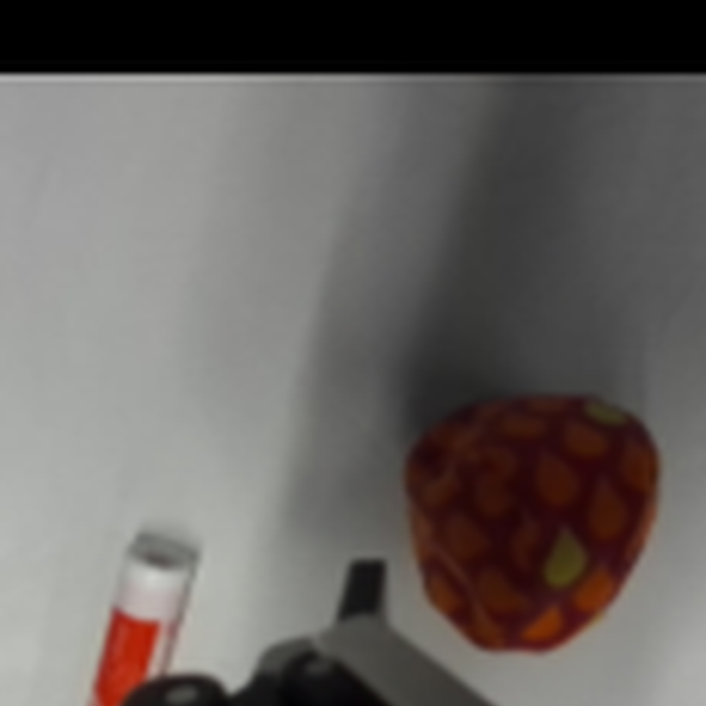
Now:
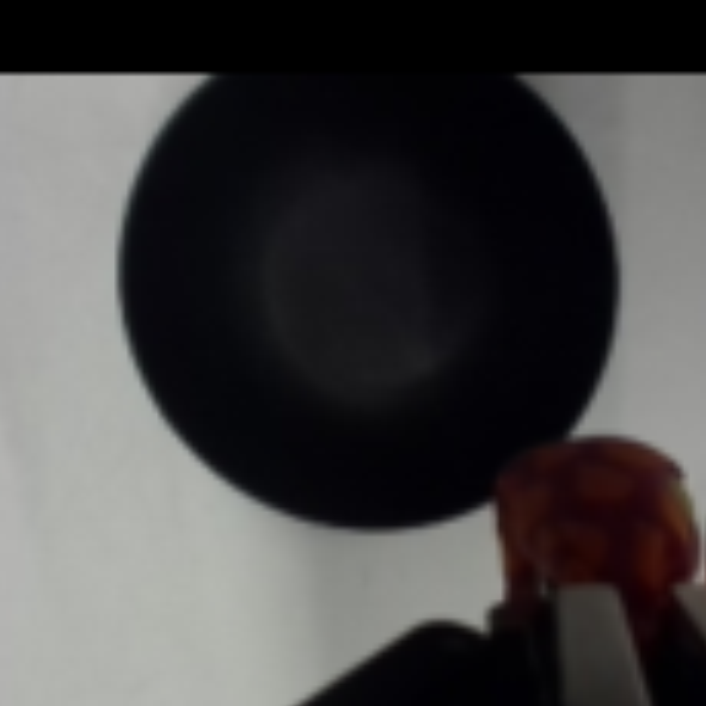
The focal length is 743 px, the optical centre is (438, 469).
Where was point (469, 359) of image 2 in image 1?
out of view
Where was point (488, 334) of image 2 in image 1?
out of view
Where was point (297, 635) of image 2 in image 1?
out of view
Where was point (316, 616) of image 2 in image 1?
out of view
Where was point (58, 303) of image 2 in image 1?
out of view
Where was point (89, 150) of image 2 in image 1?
out of view
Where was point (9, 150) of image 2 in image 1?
out of view
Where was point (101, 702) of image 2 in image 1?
out of view
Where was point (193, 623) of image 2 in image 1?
out of view
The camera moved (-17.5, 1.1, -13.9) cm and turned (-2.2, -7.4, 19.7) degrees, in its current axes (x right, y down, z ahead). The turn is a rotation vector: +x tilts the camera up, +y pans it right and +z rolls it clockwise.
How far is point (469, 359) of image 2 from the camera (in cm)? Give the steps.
Same point in image 1: out of view, so can't triangulate
Estimated depth ≈ 32.3 cm
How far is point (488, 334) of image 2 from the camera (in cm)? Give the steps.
Same point in image 1: out of view, so can't triangulate
Estimated depth ≈ 32.0 cm
